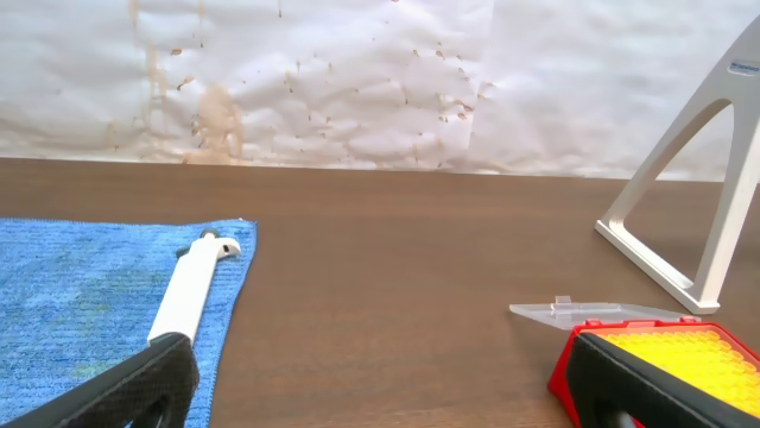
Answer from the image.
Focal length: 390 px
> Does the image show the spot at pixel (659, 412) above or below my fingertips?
below
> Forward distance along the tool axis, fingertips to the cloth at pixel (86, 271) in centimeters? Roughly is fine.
20 cm
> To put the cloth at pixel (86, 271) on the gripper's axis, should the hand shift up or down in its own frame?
down
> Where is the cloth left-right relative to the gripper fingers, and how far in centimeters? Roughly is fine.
left by 28 cm
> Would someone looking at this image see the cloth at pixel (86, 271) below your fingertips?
no
